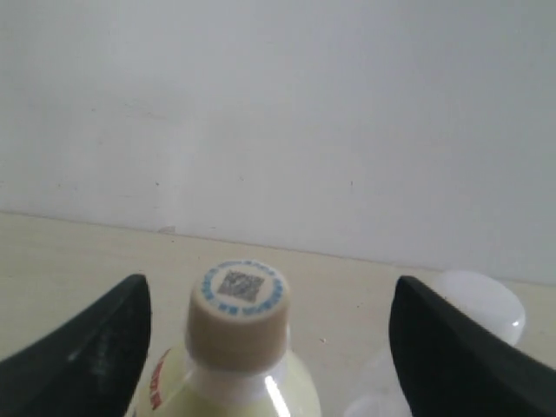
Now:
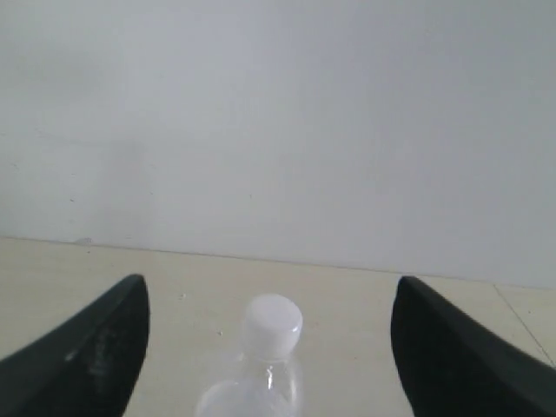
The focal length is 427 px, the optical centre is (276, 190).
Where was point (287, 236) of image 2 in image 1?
[392, 233]
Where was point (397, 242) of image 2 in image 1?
[528, 246]
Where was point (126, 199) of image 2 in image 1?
[214, 184]
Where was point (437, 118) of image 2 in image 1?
out of view
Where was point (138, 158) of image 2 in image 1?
[229, 137]
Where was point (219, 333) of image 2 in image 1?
[319, 339]
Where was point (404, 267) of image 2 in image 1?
[534, 276]
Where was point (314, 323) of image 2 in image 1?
hidden
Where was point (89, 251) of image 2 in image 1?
[172, 241]
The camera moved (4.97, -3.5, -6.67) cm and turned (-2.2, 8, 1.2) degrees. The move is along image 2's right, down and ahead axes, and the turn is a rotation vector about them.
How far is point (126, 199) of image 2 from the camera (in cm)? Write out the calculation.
Same point in image 1: (214, 184)
Lens distortion: small
Without the rotation = (214, 184) rotated by (2.2, -8, -1.2) degrees = (151, 169)
Shift in y = 169 - 199 = -30 px
Pixels from centre = 169 - 190 = -21 px
Depth = (focal length × move down - pixels from centre × move ahead) / shift = (427 × (-3.5) - (-21) × (-6.67)) / (-30) = (-1494.5 - 140.07) / (-30) = -1634.57 / (-30) = 54.5 cm
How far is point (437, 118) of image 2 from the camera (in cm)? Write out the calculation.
Same point in image 1: out of view, so can't triangulate
Depth ≈ 51.4 cm
